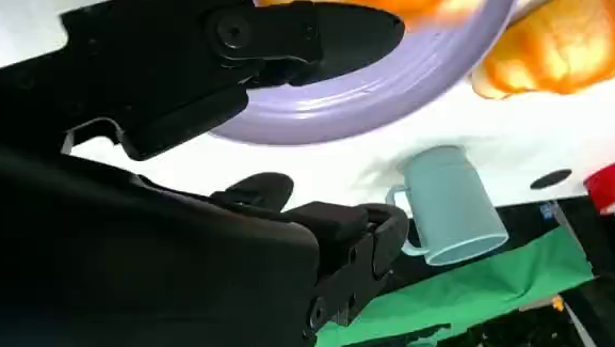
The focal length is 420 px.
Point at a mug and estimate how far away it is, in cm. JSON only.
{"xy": [450, 205], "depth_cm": 38.1}
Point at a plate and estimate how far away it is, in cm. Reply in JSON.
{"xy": [338, 108], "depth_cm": 29.0}
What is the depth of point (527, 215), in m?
0.935
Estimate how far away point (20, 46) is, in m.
0.201
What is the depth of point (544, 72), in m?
0.261
